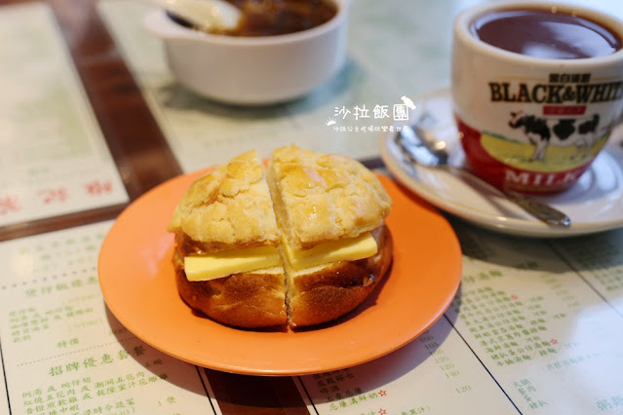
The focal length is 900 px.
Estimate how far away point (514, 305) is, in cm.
45.4
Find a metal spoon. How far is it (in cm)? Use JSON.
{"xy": [440, 157], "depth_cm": 53.3}
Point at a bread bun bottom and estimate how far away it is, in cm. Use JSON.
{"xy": [287, 290], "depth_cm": 42.0}
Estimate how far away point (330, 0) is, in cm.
64.3
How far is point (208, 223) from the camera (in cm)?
41.7
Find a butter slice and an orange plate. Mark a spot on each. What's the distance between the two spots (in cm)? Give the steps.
Butter slice: pixel (230, 262), depth ≈ 41.2 cm
Orange plate: pixel (277, 349), depth ≈ 39.6 cm
Gap across the image ≈ 4.3 cm
Depth gap = 41.2 − 39.6 = 1.6 cm
Straight-line distance = √(gap across the image² + depth gap²) = √(4.3² + 1.6²) = 4.6 cm
